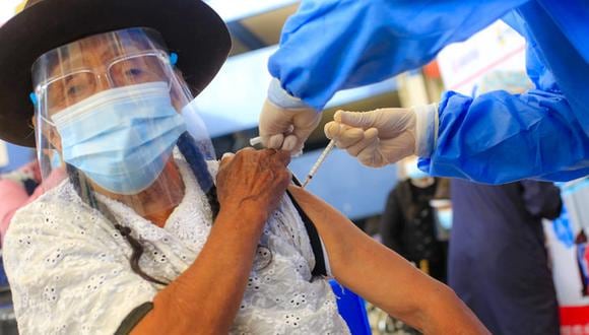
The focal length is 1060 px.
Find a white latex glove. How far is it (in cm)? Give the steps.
Location: (385, 133)
Edge pixels: (327, 136), (437, 131)
Apparent size = sqrt((437 - 327)^2 + (136 - 131)^2) = 110 px
True size: about 14.3 cm
Distance from the camera = focal length * true size / apparent size = 1060 * 14.3 / 110 = 137.8 cm
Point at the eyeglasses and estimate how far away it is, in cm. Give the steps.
Location: (112, 75)
Edge pixels: (38, 95), (169, 61)
Apparent size = sqrt((169 - 38)^2 + (95 - 61)^2) = 135 px
True size: about 16.5 cm
Distance from the camera = focal length * true size / apparent size = 1060 * 16.5 / 135 = 129.6 cm
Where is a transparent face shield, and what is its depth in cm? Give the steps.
Location: (118, 120)
Edge pixels: (55, 49), (183, 193)
Apparent size = sqrt((183 - 55)^2 + (193 - 49)^2) = 193 px
True size: about 23.3 cm
Distance from the camera = focal length * true size / apparent size = 1060 * 23.3 / 193 = 128.0 cm
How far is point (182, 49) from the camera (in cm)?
144.4
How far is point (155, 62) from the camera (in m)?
1.338
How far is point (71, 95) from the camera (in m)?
1.279
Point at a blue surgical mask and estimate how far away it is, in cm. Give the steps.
Location: (121, 135)
Edge pixels: (62, 152), (183, 119)
Apparent size = sqrt((183 - 62)^2 + (152 - 119)^2) = 125 px
True size: about 14.9 cm
Distance from the camera = focal length * true size / apparent size = 1060 * 14.9 / 125 = 126.4 cm
